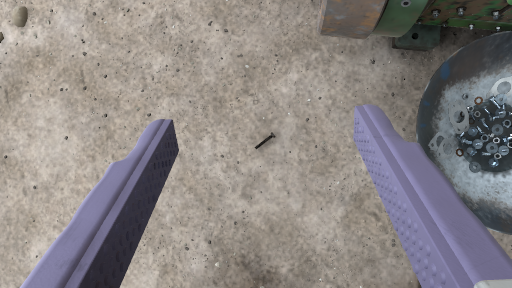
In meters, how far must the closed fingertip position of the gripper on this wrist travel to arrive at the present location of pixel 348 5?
0.466

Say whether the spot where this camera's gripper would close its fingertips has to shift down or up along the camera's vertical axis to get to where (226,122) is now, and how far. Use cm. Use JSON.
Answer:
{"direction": "up", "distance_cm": 4.5}

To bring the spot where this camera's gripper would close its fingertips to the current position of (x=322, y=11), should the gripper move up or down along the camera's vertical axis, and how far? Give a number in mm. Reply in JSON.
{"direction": "up", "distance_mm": 206}

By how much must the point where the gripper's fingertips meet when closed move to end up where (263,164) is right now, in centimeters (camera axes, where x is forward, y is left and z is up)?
(70.4, -1.4, -5.6)

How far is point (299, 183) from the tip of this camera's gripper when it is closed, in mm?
707

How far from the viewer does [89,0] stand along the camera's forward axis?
3.091 feet

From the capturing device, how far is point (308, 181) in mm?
859

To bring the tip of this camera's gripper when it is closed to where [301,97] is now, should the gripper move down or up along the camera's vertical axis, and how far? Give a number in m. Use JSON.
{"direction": "up", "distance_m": 0.104}

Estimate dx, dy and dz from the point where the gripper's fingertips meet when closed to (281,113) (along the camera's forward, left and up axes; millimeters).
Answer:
(709, -57, 66)

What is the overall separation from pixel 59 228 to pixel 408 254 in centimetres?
97.6

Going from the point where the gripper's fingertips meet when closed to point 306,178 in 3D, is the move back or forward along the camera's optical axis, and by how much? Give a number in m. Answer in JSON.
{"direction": "forward", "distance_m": 0.692}

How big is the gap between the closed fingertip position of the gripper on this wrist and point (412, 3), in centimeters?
49.3

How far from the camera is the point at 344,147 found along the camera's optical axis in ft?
2.814

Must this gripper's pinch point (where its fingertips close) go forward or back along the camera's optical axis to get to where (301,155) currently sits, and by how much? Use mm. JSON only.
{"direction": "forward", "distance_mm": 697}

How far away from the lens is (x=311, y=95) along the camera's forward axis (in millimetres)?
873

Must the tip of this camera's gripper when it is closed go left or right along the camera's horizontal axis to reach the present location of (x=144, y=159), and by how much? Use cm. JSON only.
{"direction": "left", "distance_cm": 4.4}

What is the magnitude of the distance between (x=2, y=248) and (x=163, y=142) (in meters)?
1.002

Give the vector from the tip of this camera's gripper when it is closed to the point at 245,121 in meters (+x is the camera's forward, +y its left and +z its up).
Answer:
(0.715, 0.029, 0.047)

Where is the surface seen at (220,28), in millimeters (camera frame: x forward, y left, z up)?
(905, 88, 285)
